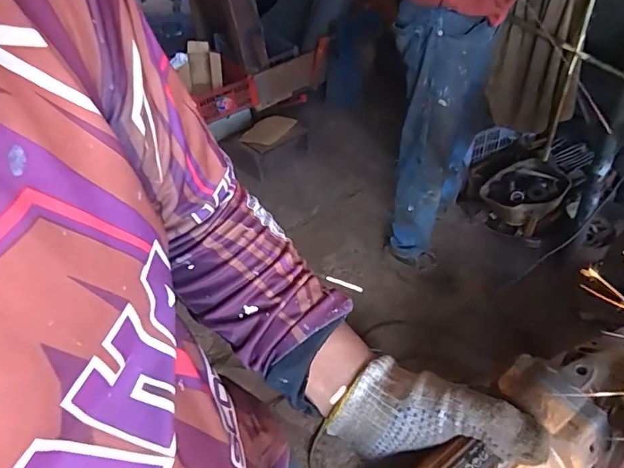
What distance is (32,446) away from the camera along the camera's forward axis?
7.54 inches

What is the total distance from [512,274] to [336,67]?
4.449 feet

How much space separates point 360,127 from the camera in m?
2.271

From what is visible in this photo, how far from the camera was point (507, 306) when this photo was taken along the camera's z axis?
4.446 feet

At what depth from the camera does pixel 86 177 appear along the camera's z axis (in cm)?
20.1

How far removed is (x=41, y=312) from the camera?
7.21 inches

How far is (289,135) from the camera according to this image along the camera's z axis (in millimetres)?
2193

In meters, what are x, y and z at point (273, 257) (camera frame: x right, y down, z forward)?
(-0.028, 0.018, 0.352)

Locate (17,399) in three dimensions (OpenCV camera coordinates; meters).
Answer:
(-0.112, 0.063, 0.181)

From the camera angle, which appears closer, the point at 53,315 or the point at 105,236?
the point at 53,315

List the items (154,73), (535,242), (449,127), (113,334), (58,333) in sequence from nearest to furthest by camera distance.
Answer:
1. (58,333)
2. (113,334)
3. (154,73)
4. (449,127)
5. (535,242)

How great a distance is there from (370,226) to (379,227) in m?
0.039

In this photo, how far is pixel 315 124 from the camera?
2.290 m

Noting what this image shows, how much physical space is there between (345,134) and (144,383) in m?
2.066

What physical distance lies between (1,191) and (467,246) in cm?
160.7

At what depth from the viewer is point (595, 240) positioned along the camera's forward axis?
5.068ft

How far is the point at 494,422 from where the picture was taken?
278 mm

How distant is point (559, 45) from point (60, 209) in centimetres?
129.9

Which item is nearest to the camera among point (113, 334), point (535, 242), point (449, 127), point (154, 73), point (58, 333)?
point (58, 333)

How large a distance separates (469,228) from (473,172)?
20.9cm

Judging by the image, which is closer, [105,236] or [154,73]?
[105,236]

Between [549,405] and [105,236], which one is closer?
[105,236]

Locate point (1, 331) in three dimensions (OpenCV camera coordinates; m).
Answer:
(-0.111, 0.035, 0.170)
